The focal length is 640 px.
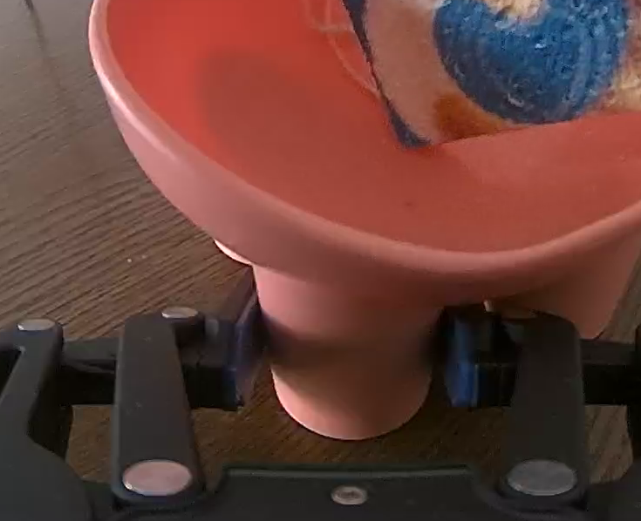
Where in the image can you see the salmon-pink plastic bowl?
[392,198]

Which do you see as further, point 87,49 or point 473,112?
point 87,49

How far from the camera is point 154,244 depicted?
0.626 feet

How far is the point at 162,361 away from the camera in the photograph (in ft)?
0.27

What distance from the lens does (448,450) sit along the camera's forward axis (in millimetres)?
141

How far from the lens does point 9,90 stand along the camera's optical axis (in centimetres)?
25.7

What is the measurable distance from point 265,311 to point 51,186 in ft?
0.43

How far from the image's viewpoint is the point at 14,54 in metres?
0.28

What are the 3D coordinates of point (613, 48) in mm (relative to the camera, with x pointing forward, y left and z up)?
(111, -57, 39)

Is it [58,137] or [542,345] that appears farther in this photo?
[58,137]

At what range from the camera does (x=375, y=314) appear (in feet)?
0.33

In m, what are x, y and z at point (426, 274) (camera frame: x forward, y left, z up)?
(0.079, -0.013, -0.002)

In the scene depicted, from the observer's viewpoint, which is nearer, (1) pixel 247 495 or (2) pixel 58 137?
(1) pixel 247 495

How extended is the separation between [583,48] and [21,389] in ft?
0.37

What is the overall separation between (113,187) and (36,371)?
0.14 meters

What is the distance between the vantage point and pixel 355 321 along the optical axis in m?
0.10

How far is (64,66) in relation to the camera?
0.27 m

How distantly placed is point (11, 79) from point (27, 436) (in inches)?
9.83
